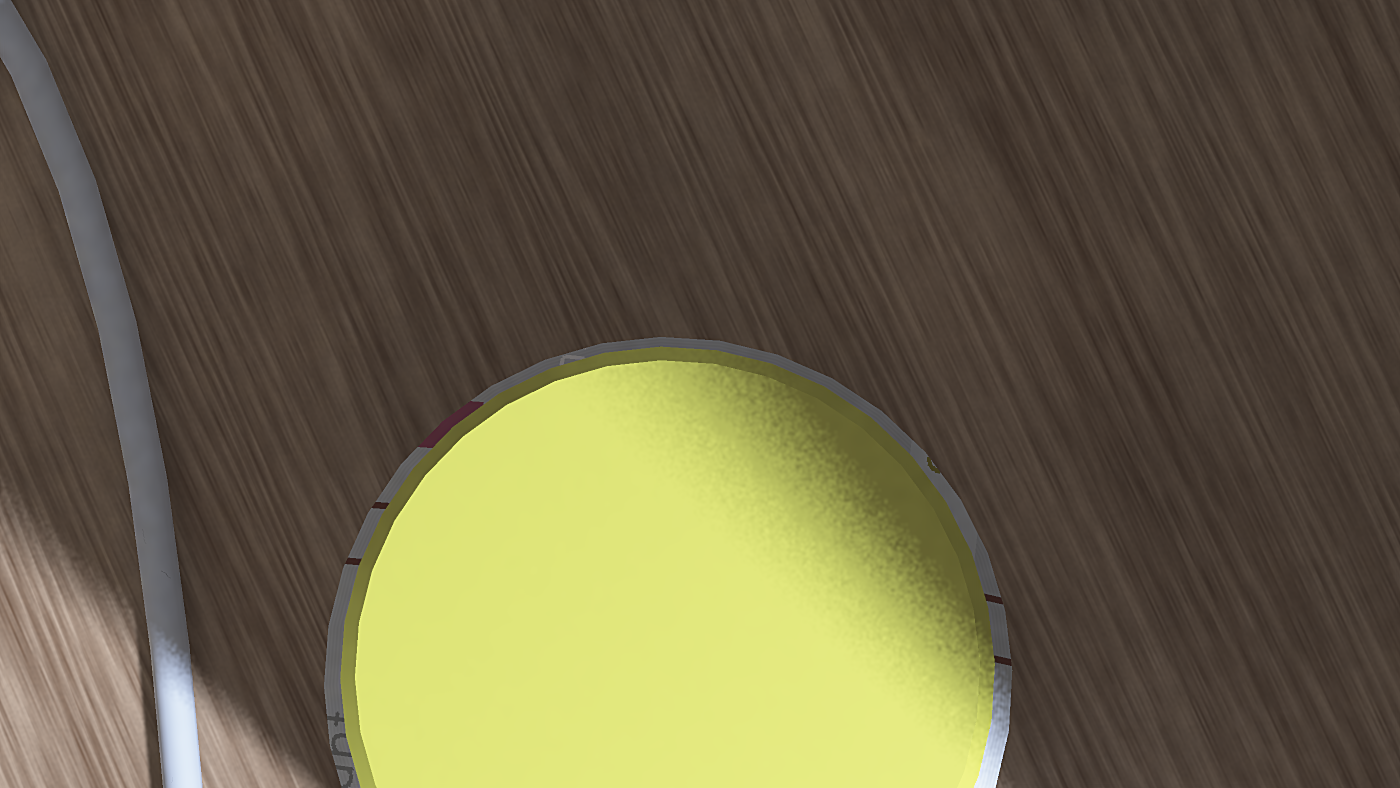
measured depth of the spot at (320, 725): 65cm
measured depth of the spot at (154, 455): 65cm
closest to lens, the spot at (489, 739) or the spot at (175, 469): the spot at (489, 739)
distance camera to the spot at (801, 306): 65cm
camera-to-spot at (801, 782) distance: 53cm
